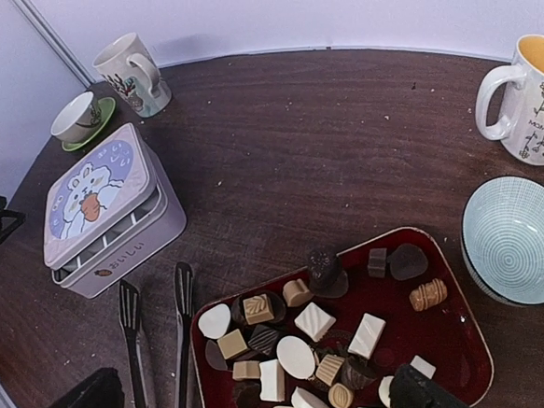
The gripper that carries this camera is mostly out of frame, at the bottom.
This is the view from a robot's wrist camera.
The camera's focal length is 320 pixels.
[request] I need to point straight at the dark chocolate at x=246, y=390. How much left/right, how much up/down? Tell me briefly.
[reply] Go 0.005 m left and 0.134 m down.
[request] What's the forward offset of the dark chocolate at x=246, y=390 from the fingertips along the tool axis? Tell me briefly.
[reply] The dark chocolate at x=246, y=390 is 0.095 m ahead.
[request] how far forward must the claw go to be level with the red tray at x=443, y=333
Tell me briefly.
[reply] Estimated 0.101 m.
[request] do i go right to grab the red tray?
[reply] Yep
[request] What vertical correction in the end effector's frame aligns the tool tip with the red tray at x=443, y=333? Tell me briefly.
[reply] Move 0.088 m down.
